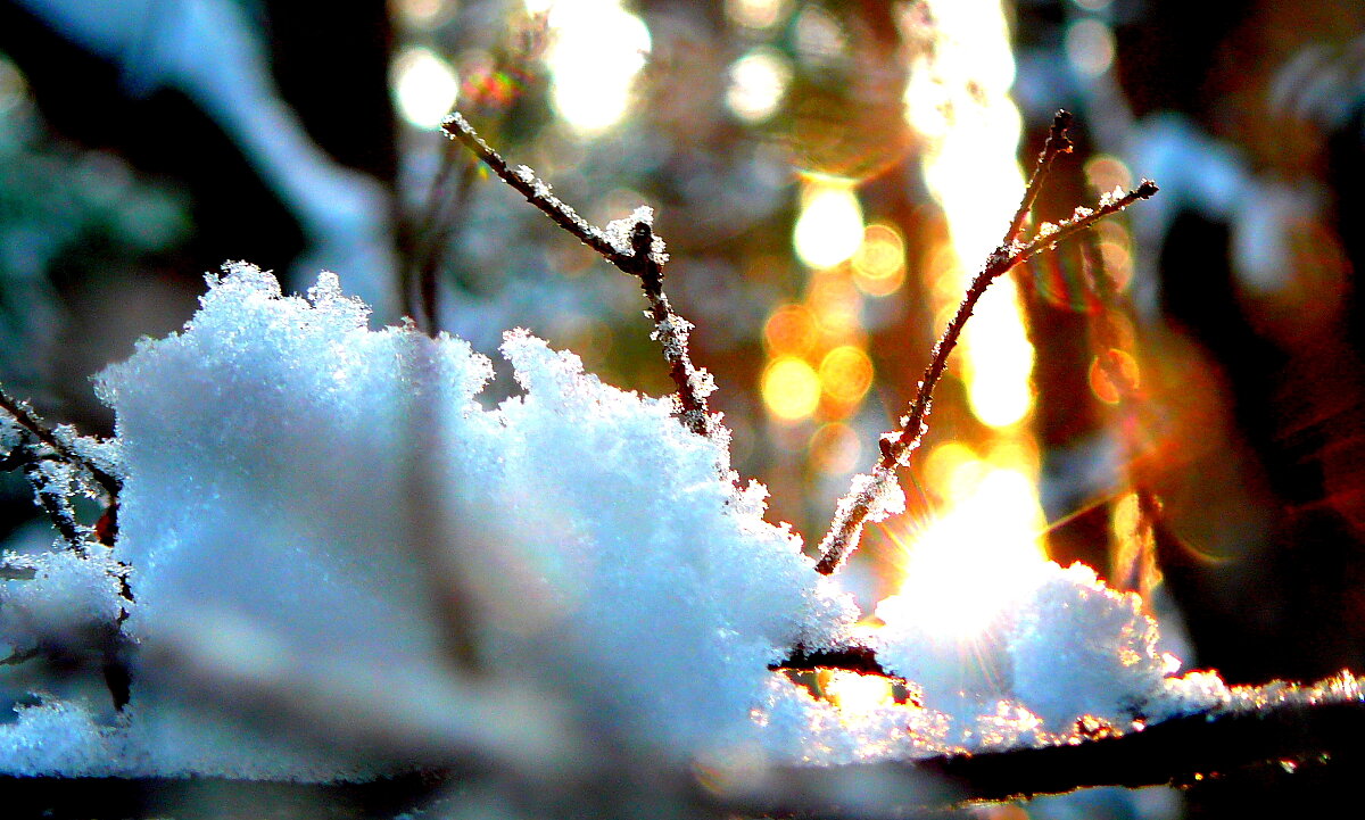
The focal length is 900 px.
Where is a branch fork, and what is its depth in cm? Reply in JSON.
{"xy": [921, 405], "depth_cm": 10.3}
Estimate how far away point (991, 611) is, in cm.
8.8
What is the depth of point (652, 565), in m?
0.081
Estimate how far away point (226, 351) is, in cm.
8.1
